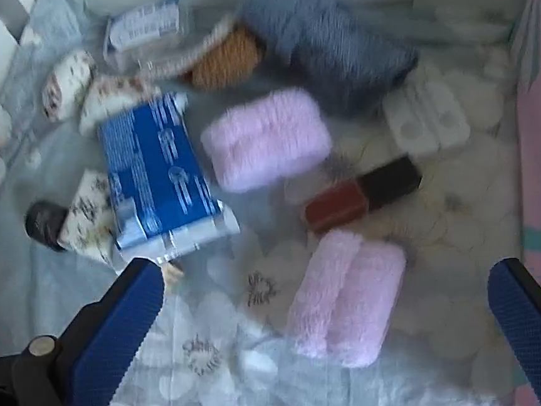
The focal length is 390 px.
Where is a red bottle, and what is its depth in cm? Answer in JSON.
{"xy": [361, 194], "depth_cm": 24.0}
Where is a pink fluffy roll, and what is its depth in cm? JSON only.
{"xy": [345, 307], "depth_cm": 18.8}
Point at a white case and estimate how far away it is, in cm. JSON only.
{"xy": [427, 116], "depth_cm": 27.2}
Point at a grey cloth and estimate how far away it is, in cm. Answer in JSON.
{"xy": [323, 50], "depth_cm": 25.3}
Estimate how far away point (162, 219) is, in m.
0.222
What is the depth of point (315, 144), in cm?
24.8
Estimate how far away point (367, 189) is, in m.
0.241
